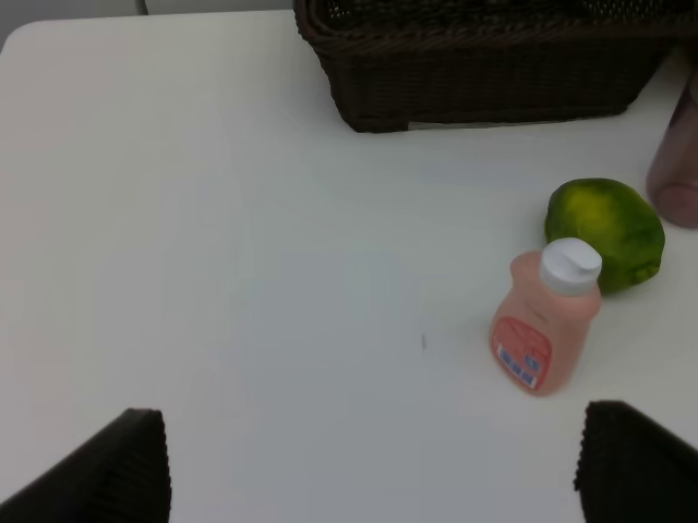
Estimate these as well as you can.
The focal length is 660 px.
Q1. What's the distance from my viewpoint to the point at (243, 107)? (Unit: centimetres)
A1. 55.8cm

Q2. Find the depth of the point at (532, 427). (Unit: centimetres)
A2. 37.8cm

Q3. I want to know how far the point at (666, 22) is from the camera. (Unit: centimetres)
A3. 43.2cm

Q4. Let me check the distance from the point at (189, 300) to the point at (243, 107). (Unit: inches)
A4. 7.8in

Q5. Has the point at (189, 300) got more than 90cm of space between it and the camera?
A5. no

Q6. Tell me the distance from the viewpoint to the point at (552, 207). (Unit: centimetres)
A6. 43.6cm

